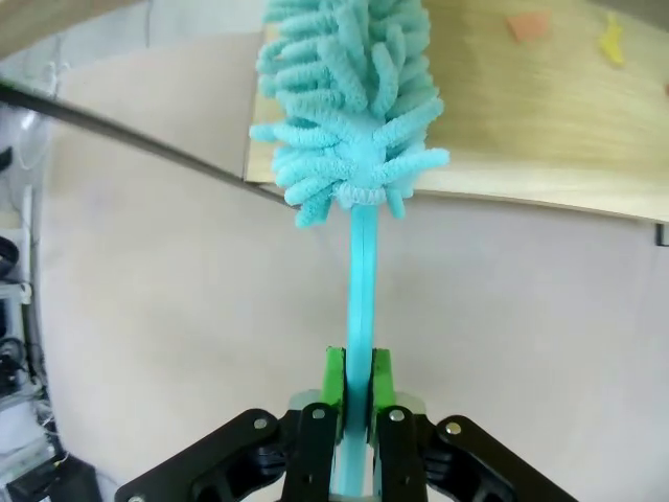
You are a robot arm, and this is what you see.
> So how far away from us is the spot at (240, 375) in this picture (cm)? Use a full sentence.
Relative to the camera, the spot at (240, 375) sits at a depth of 40.4 cm.
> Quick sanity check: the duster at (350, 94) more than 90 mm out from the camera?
yes
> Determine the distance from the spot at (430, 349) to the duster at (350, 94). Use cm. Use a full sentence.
The Euclidean distance from the spot at (430, 349) to the duster at (350, 94) measures 28.2 cm.
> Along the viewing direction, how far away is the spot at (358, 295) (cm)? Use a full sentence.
The range from the camera to the spot at (358, 295) is 12.9 cm.
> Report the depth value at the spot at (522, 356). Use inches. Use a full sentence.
The z-distance from the camera to the spot at (522, 356) is 12.6 in.
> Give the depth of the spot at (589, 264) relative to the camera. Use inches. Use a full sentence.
The range from the camera to the spot at (589, 264) is 11.7 in.
